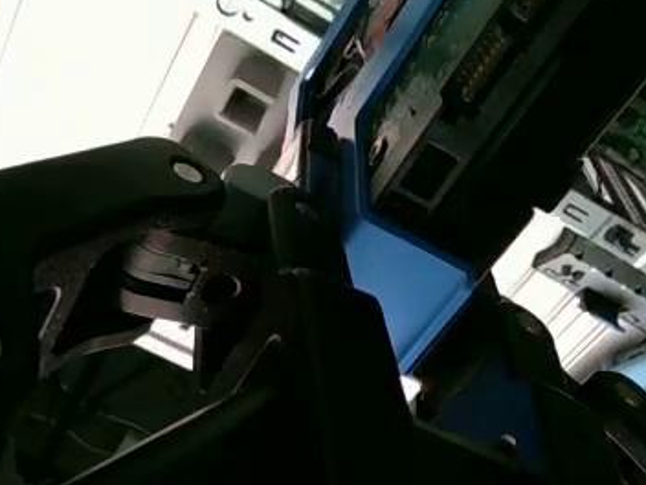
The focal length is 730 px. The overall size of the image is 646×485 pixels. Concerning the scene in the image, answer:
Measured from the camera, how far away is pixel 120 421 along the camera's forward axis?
5.690ft

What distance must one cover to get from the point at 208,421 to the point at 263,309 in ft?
0.082

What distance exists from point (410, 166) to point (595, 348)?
19.85 inches

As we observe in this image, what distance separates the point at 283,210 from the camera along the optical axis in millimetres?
116

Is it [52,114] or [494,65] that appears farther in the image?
[52,114]

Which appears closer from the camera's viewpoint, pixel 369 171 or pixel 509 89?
pixel 509 89

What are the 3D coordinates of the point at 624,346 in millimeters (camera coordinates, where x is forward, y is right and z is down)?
(572, 239, 82)

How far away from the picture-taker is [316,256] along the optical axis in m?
0.109

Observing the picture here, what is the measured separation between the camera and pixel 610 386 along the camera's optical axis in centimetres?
12.4

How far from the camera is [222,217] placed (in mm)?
114

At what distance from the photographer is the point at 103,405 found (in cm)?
170.8

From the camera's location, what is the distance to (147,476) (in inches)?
2.72

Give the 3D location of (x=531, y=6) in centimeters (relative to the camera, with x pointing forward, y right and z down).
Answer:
(11.4, 3.3, -3.7)

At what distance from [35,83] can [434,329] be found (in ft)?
1.462

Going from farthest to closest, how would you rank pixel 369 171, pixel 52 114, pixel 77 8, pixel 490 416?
pixel 52 114 → pixel 77 8 → pixel 369 171 → pixel 490 416

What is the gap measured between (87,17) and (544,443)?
0.455 m

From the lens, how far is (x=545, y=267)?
0.394m

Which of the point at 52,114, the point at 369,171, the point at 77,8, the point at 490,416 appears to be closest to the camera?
the point at 490,416

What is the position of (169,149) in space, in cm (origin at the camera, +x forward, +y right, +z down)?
(11.2, -2.4, -1.4)

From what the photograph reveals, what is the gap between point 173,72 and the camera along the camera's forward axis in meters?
0.488

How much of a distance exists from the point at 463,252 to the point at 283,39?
0.617 ft

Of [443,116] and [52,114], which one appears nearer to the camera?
[443,116]
